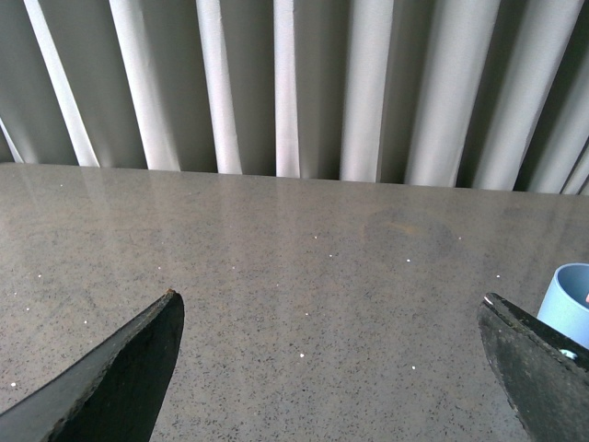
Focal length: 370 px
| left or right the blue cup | Right |
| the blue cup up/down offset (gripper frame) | Down by 5.8 inches |
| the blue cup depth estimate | 12.2 inches |
